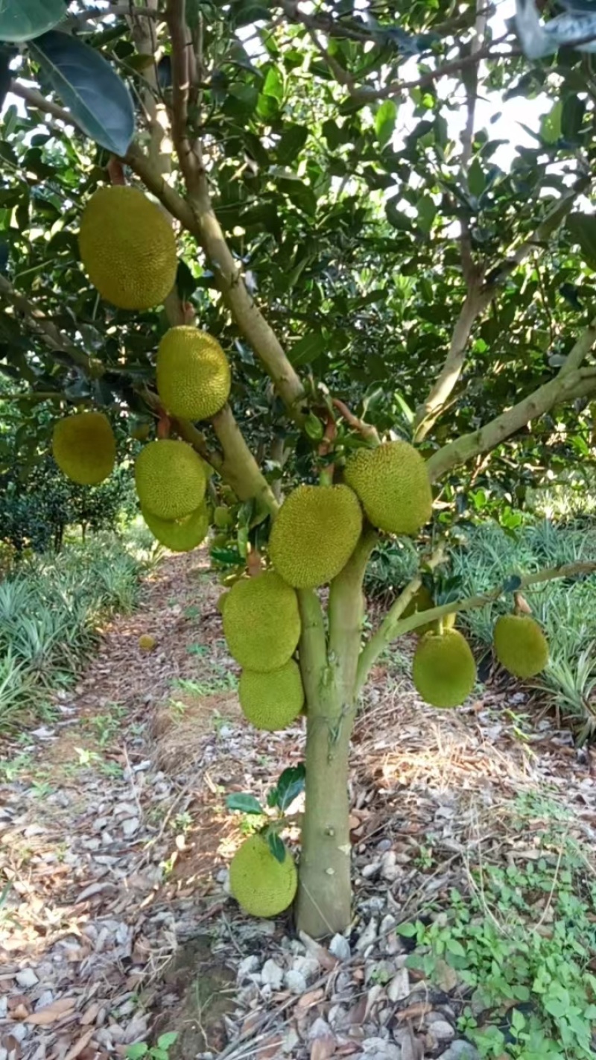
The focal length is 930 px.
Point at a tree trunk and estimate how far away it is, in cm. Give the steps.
Position in the image: (331, 748)
Opposite edges: (321, 936), (362, 539)
Size in the image = √((362 − 321)² + (936 − 539)²) = 399 px
Real size ≈ 113.2 cm
Depth = focal length × real size ÷ size in the image = 930 × 113.2 ÷ 399 = 263.8 cm
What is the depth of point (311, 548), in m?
2.214
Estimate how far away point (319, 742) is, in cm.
261.8
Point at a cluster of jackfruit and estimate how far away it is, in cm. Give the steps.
Position in the image: (264, 648)
Opposite edges: (256, 577), (276, 727)
Size in the image = √((276 − 256)² + (727 − 577)²) = 151 px
Real size ≈ 39.3 cm
Depth = focal length × real size ÷ size in the image = 930 × 39.3 ÷ 151 = 242.0 cm
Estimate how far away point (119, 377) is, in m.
2.348
